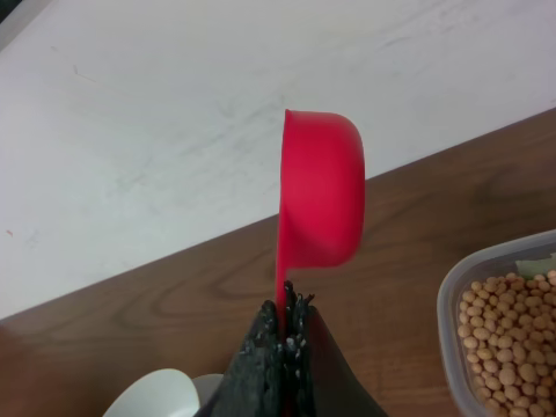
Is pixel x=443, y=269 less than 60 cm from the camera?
Yep

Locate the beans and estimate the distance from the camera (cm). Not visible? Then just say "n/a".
x=553, y=330, 19.8 cm

